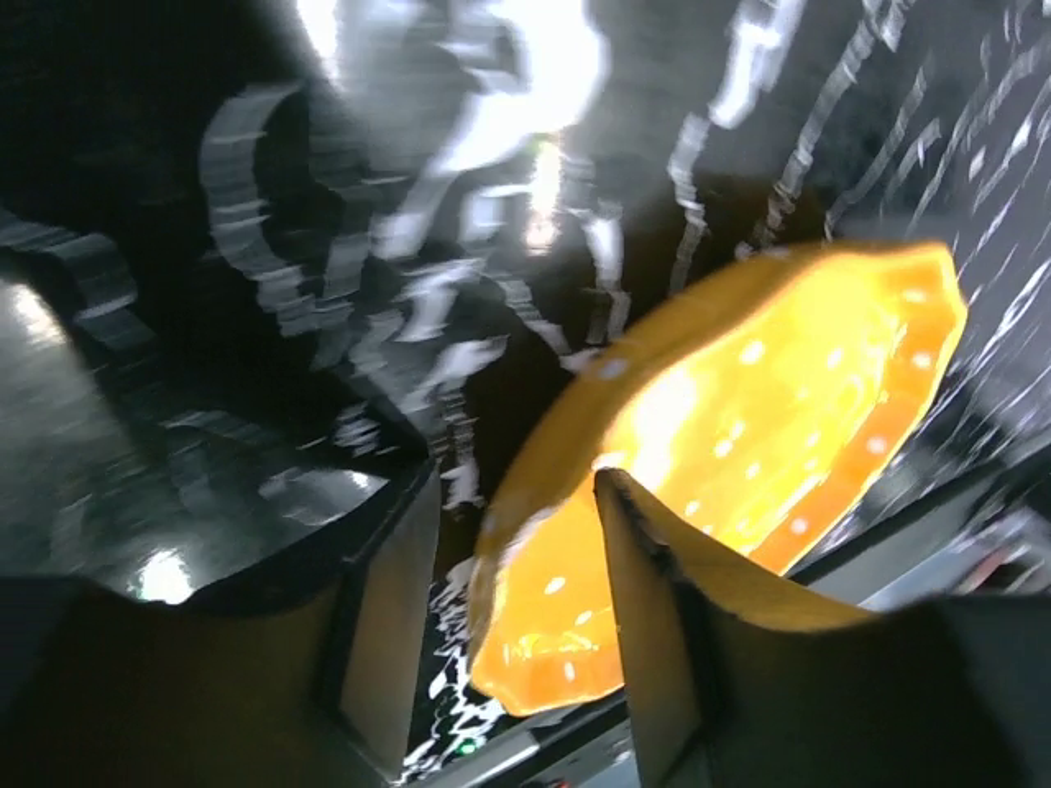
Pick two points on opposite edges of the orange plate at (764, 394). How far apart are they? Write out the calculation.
Actual span ≈ 16.5 cm
Edges: (472, 652), (943, 248)
Span in the image = √((943 - 472)² + (652 - 248)²) = 621 px
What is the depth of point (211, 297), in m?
0.098
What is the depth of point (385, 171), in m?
0.101
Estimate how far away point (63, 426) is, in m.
0.098
